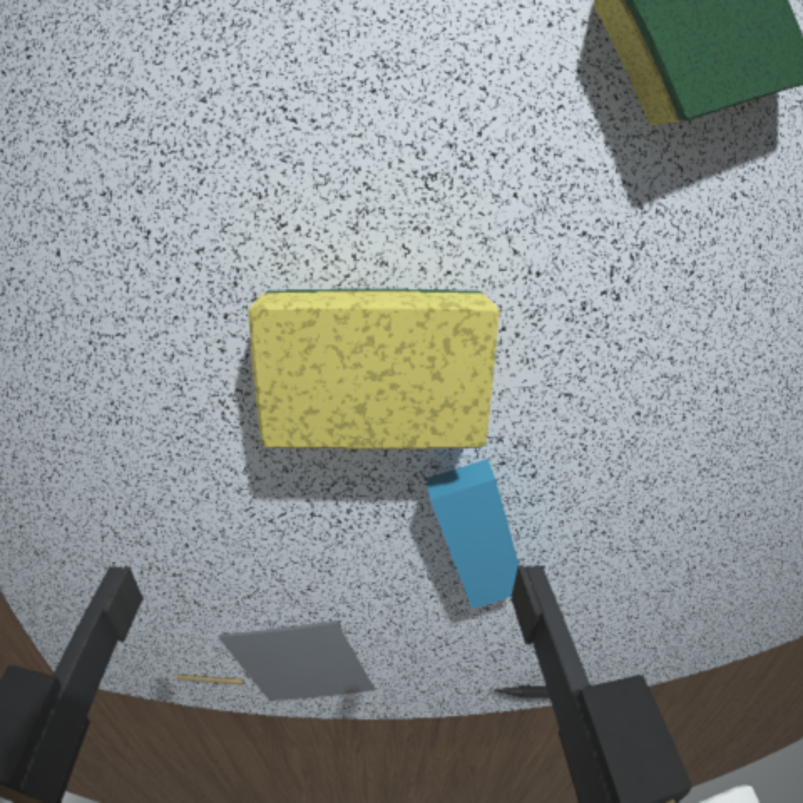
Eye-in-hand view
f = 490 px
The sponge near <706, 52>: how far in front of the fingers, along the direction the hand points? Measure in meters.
0.083 meters

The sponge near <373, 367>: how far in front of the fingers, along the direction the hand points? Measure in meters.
0.088 meters

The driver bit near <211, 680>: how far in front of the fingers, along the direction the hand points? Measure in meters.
0.117 meters

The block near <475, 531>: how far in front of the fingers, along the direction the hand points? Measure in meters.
0.097 meters

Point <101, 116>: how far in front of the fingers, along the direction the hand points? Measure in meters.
0.121 meters

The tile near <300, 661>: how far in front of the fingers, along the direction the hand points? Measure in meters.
0.116 meters

